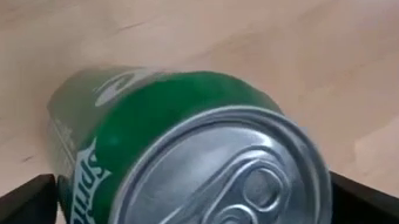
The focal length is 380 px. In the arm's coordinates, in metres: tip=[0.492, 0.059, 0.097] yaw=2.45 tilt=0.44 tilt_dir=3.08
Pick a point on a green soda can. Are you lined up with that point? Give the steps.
Green soda can: pixel (171, 202)
Where the gripper would land: (180, 196)
Error right in the picture ≈ -0.012 m
Error up in the picture ≈ 0.005 m
Picture right, in the arm's axes = (cos(yaw), sin(yaw)) = (cos(2.45), sin(2.45)) = (-0.770, 0.638)
Picture up, in the arm's axes = (-sin(yaw), cos(yaw)) = (-0.638, -0.770)
Move = error right × picture right + error up × picture up = -0.012 × (-0.770, 0.638) + 0.005 × (-0.638, -0.770) = (0.006, -0.012) m
Target = tip + move = (0.492, 0.059) + (0.006, -0.012) = (0.498, 0.047) m
Length of the move = √(0.006² + (-0.012)²) = 0.013 m
Lined up (within 0.02 m)? 0.013 < 0.02, so yes
